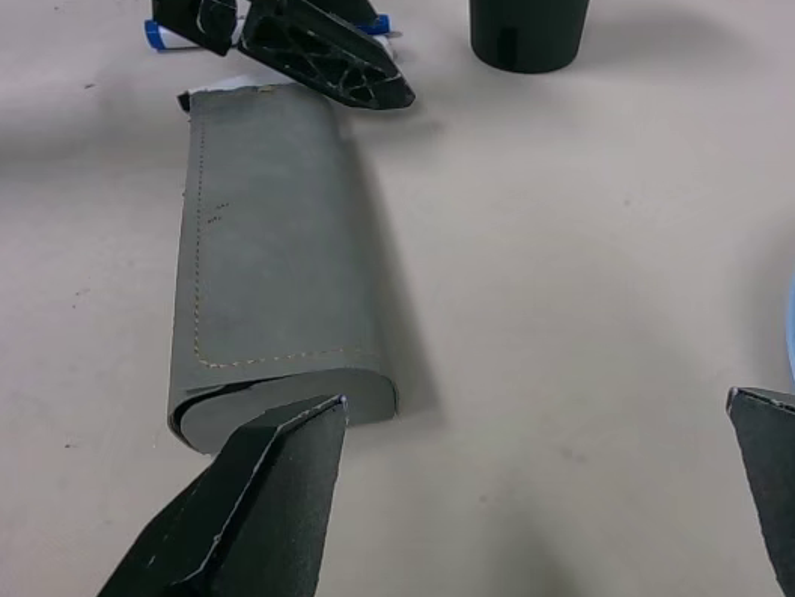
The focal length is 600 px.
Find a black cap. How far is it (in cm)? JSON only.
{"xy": [524, 30], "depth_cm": 27.2}
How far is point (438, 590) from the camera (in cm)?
13.8
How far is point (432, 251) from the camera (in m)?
0.212
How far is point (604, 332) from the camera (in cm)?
19.1
